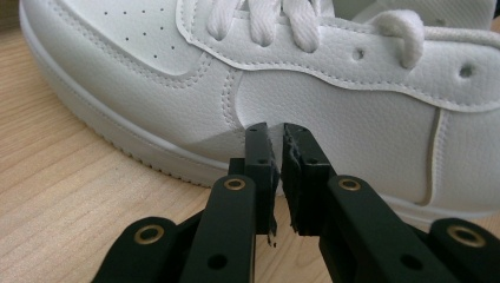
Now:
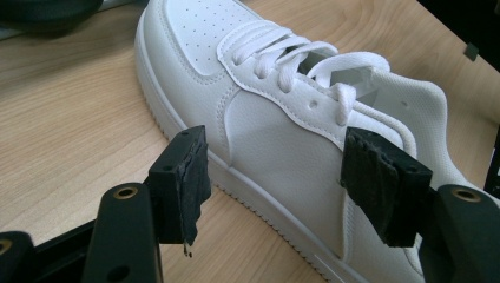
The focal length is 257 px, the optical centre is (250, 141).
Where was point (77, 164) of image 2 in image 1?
[16, 151]
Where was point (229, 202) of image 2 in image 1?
hidden
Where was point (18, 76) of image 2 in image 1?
out of view
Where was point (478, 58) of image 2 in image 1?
out of view
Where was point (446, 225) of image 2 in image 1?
on the gripper
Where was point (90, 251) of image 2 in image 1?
on the gripper
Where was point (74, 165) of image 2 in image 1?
[13, 152]
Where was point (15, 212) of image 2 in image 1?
out of view
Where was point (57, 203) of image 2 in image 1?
out of view
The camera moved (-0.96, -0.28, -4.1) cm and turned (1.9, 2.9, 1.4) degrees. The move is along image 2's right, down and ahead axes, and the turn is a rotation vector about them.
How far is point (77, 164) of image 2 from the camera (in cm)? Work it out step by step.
Same point in image 1: (16, 151)
Lens distortion: small
Corrected for the turn = (16, 151) rotated by (-1.9, -2.9, -1.4) degrees = (-9, 166)
Parallax in x = -9 - 77 = -86 px
Pixels from centre = -9 - 250 = -259 px
Depth = (focal length × move right - pixels from centre × move ahead) / parallax = (257 × (-0.96) - (-259) × (-4.1)) / (-86) = (-246.72 - 1061.9) / (-86) = -1308.62 / (-86) = 15.2 cm
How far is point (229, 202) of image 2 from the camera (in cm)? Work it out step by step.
Same point in image 1: hidden, so can't triangulate
Estimated depth ≈ 17.4 cm
